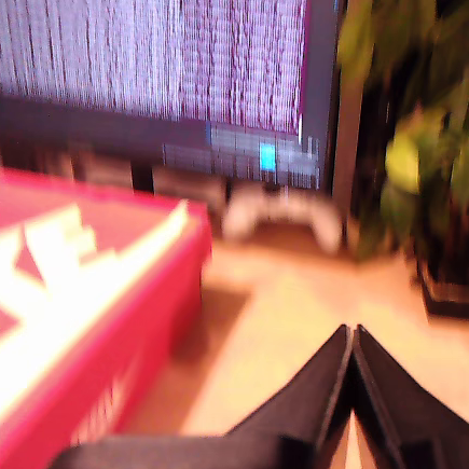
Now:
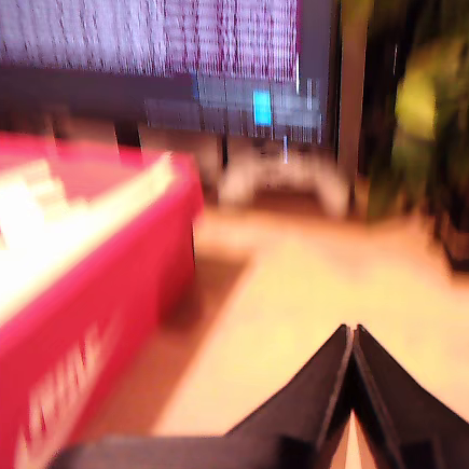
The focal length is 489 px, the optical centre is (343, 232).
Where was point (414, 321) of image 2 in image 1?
hidden
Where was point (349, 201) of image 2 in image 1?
[341, 238]
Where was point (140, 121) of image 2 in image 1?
[156, 160]
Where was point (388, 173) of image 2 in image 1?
[377, 216]
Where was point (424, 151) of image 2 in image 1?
[409, 200]
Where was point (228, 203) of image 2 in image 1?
[231, 237]
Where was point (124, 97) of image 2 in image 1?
[142, 140]
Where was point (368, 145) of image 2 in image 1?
[360, 188]
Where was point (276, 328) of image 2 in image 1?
[270, 357]
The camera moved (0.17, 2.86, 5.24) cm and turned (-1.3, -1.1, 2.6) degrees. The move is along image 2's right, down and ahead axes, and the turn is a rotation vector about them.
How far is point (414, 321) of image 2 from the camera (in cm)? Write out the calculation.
Same point in image 1: hidden, so can't triangulate
Depth by eye ~ 40.5 cm
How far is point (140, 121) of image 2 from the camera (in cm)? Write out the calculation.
Same point in image 1: (156, 160)
Lens distortion: small
Without the rotation = (156, 160) rotated by (1.3, 1.1, -2.6) degrees = (163, 158)
Parallax in y = 158 - 121 = 37 px
Pixels from centre = 158 - 232 = -74 px
Depth = (focal length * move down - pixels from centre * move ahead) / parallax = (489 * 2.86 - (-74) * 5.24) / 37 = (1398.54 - (-387.76)) / 37 = 1786.3 / 37 = 48.3 cm
